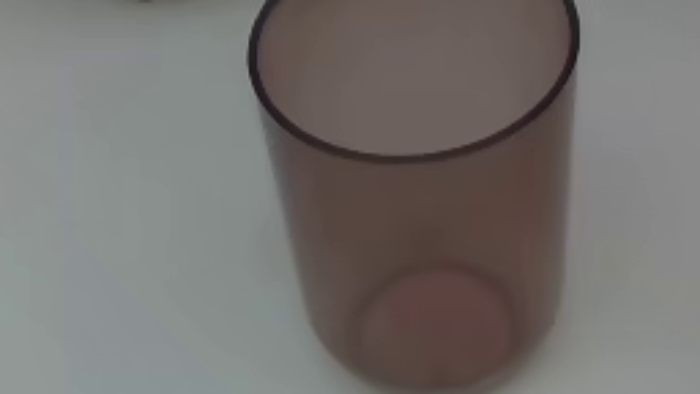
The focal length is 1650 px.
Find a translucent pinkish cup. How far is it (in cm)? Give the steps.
Location: (408, 56)
Edge pixels: (274, 164), (567, 164)
Apparent span = 567 − 274 = 293 px
Real span ≈ 6.1 cm
Depth = focal length × real span ÷ apparent span = 1650 × 6.1 ÷ 293 = 34.4 cm
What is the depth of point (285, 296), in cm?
42.1
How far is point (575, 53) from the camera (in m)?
0.33
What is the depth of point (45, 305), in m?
0.43
